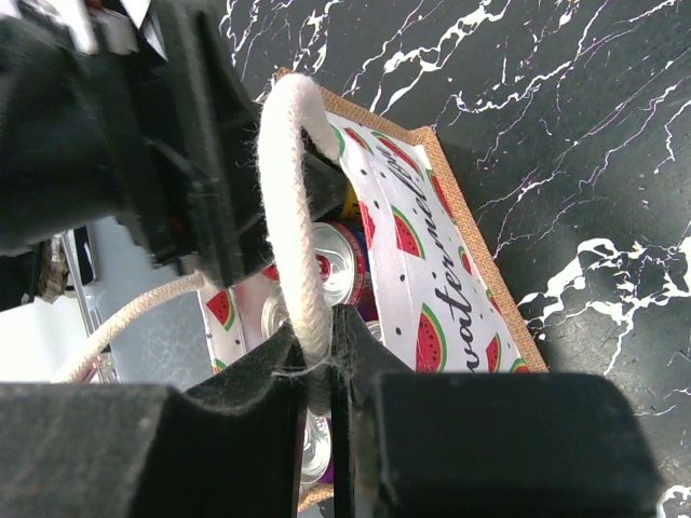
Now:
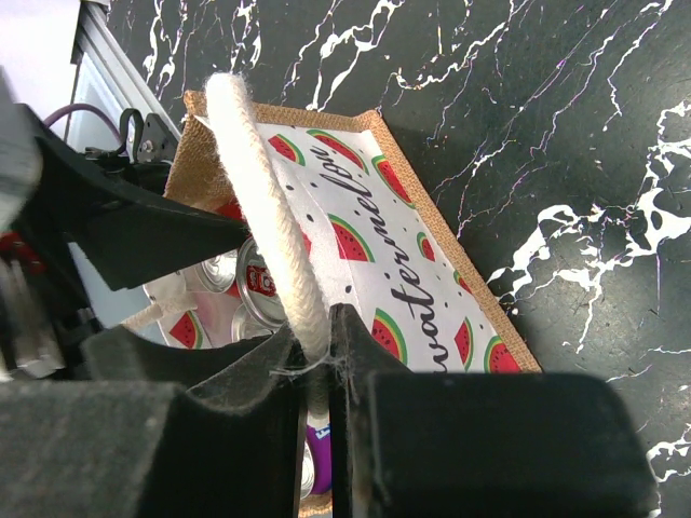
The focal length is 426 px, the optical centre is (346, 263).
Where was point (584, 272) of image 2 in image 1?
[618, 306]
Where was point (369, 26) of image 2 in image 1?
[437, 49]
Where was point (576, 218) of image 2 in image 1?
[616, 253]
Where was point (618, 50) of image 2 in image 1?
[678, 100]
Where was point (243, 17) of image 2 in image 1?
[313, 26]
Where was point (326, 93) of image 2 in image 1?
[383, 105]
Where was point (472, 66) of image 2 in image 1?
[532, 98]
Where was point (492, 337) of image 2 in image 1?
[517, 358]
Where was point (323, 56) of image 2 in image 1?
[386, 71]
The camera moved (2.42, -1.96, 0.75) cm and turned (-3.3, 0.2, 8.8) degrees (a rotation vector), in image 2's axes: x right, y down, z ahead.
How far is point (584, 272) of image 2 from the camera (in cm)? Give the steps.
Same point in image 1: (618, 306)
Lens distortion: small
Without the rotation = (618, 306) rotated by (3.3, -0.2, -8.8) degrees = (617, 240)
Parallax in x = 617 - 584 = 33 px
Pixels from centre = 617 - 346 = 271 px
Depth = (focal length * move right - pixels from centre * move ahead) / parallax = (426 * 2.42 - 271 * 0.75) / 33 = (1030.92 - 203.25) / 33 = 827.67 / 33 = 25.1 cm
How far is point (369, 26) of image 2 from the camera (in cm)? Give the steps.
Same point in image 1: (437, 49)
Lens distortion: small
Without the rotation = (437, 49) rotated by (3.3, -0.2, -8.8) degrees = (402, 6)
Parallax in x = 402 - 369 = 33 px
Pixels from centre = 402 - 346 = 56 px
Depth = (focal length * move right - pixels from centre * move ahead) / parallax = (426 * 2.42 - 56 * 0.75) / 33 = (1030.92 - 42) / 33 = 988.92 / 33 = 30.0 cm
